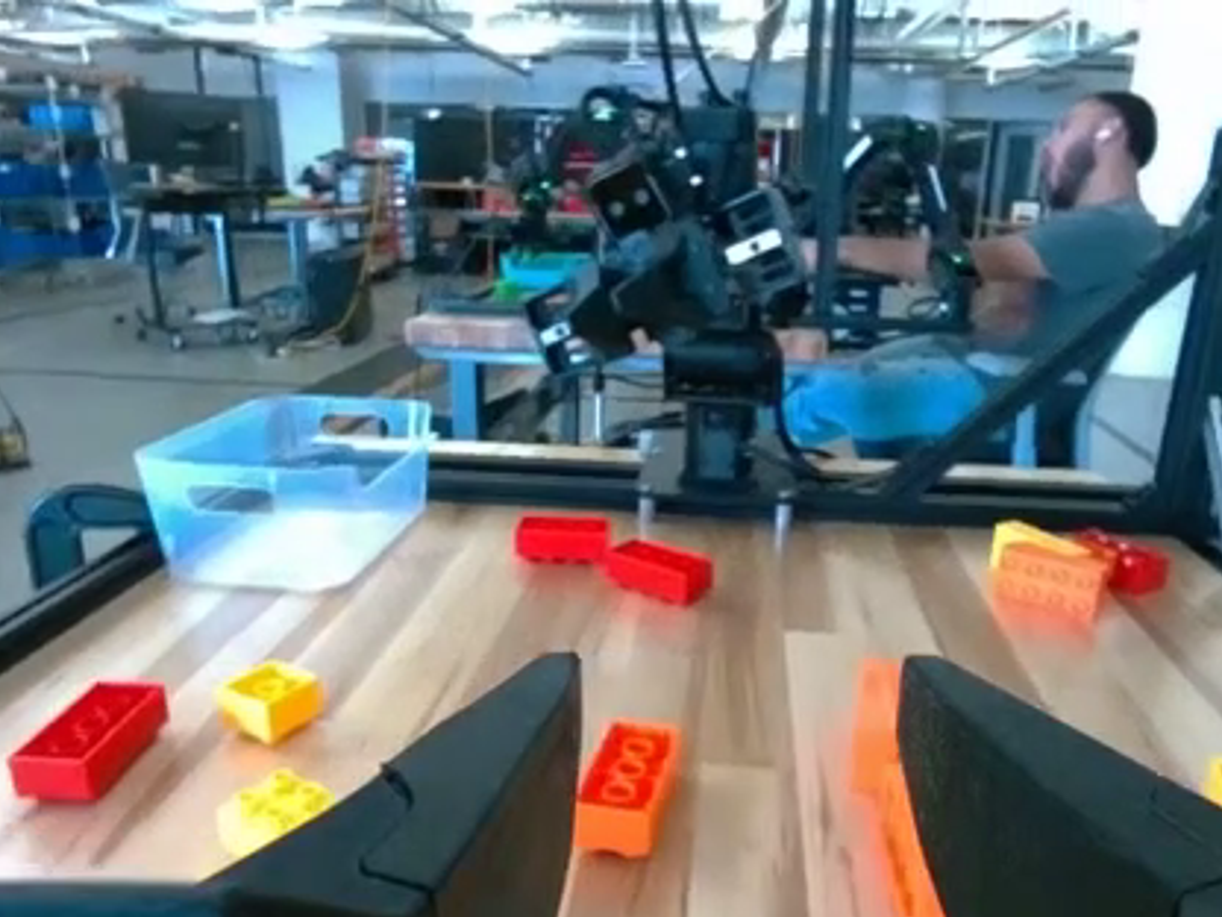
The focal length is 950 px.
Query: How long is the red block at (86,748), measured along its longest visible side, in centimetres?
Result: 6.8 centimeters
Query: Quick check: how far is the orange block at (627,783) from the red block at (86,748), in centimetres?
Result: 22.8 centimeters
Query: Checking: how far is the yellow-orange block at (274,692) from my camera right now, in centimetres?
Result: 44.1 centimeters
